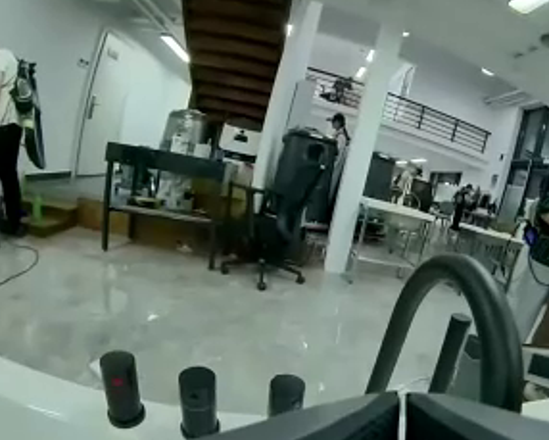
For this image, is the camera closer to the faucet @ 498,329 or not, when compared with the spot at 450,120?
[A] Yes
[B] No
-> [A] Yes
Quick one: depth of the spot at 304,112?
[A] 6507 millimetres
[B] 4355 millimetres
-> [B] 4355 millimetres
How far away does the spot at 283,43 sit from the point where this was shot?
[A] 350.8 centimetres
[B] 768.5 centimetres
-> [A] 350.8 centimetres
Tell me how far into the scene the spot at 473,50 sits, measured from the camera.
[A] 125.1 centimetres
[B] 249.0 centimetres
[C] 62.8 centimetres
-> [B] 249.0 centimetres
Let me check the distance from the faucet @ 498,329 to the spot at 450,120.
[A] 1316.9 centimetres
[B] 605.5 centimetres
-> [B] 605.5 centimetres
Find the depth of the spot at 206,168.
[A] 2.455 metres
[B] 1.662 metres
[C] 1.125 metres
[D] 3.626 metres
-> [A] 2.455 metres
